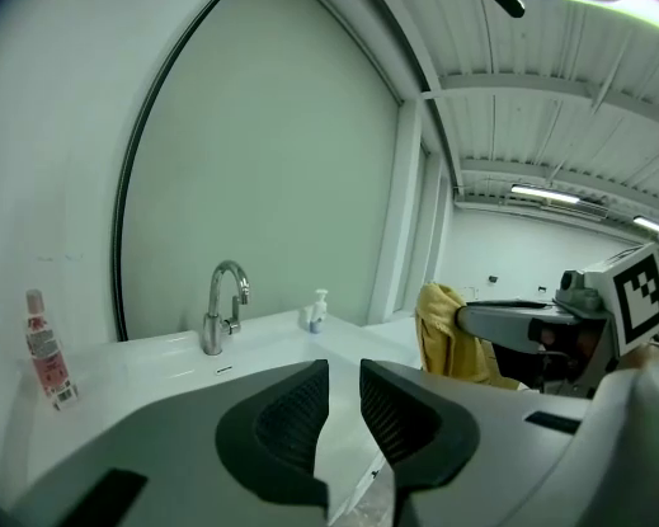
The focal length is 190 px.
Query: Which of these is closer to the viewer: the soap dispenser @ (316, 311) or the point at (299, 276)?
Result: The soap dispenser @ (316, 311)
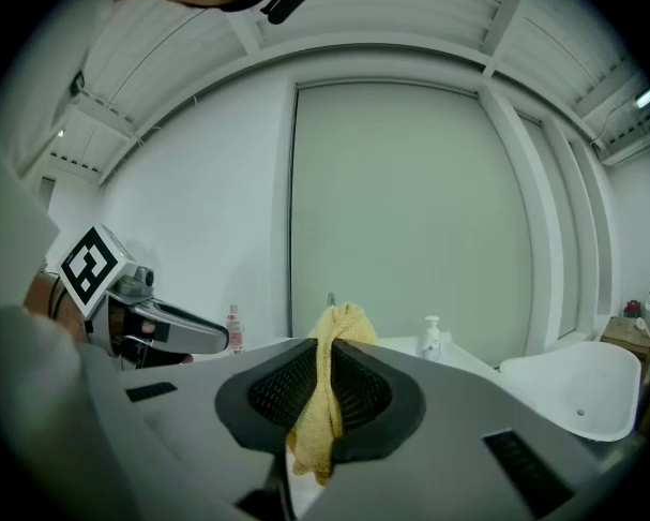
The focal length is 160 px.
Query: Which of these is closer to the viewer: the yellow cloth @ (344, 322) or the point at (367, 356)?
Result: The point at (367, 356)
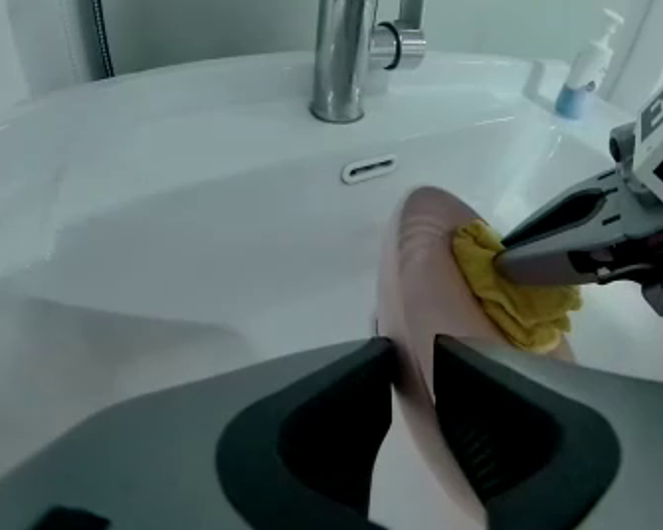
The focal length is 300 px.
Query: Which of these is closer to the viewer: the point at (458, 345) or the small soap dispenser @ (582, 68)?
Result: The point at (458, 345)
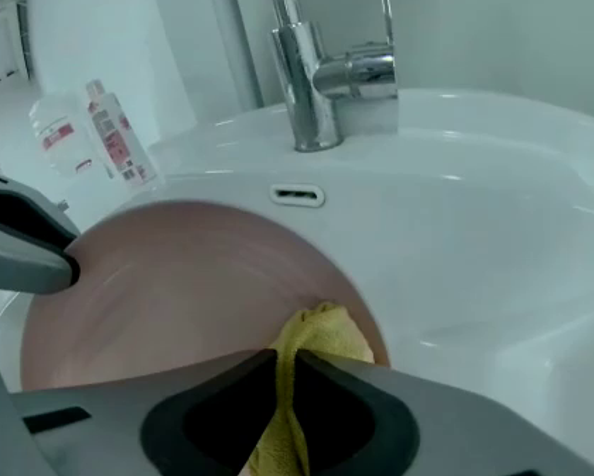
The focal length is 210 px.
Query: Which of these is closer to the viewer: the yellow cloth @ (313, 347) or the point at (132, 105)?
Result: The yellow cloth @ (313, 347)
